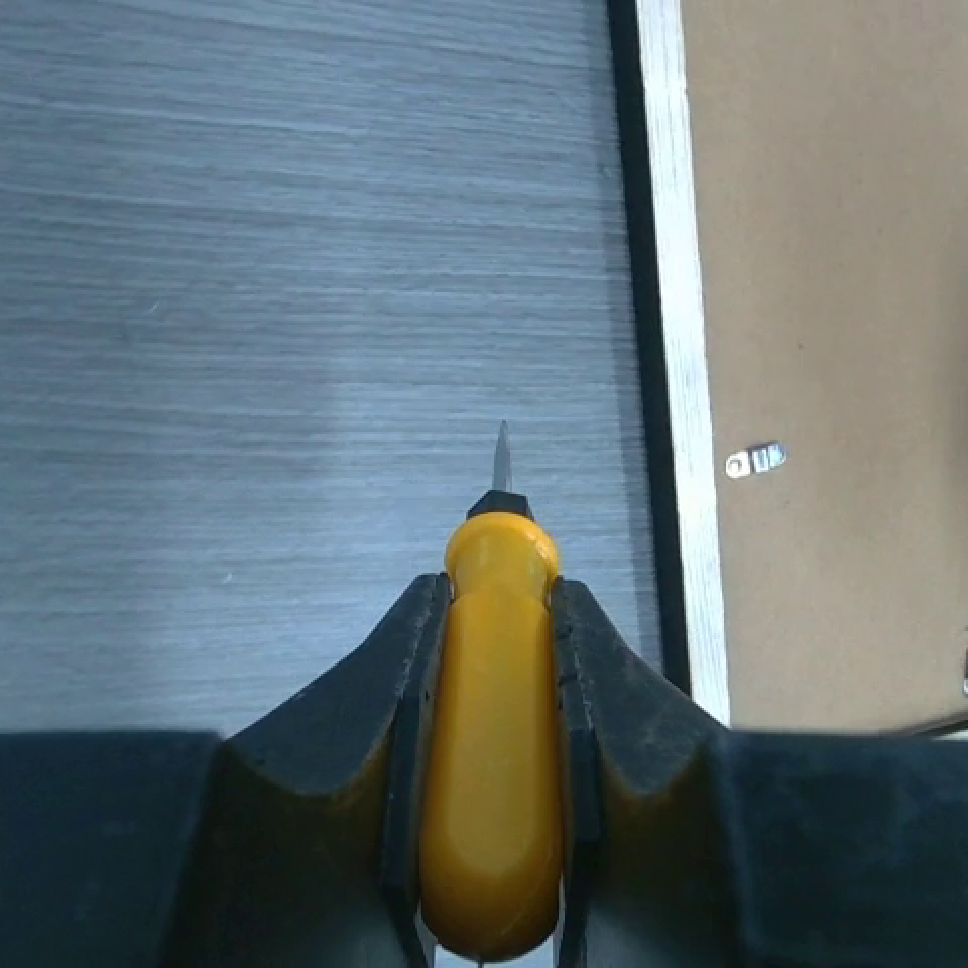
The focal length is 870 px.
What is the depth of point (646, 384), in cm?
30.5
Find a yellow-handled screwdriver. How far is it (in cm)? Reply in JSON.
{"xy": [493, 785], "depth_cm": 9.5}
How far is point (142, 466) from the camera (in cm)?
26.4
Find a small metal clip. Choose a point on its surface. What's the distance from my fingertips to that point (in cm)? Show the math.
Where the fingertips would meet: at (493, 594), depth: about 14.9 cm
Small metal clip: at (761, 458), depth: about 31.6 cm
Forward = object depth - fingertip depth = 31.6 - 14.9 = 16.7 cm
Right of the fingertips: about 9.4 cm
Down from the fingertips: about -2.9 cm
Straight-line distance = sqrt(forward^2 + right^2 + down^2) = sqrt(16.7^2 + 9.4^2 + (-2.9)^2) = 19.4 cm
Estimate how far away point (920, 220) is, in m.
0.320
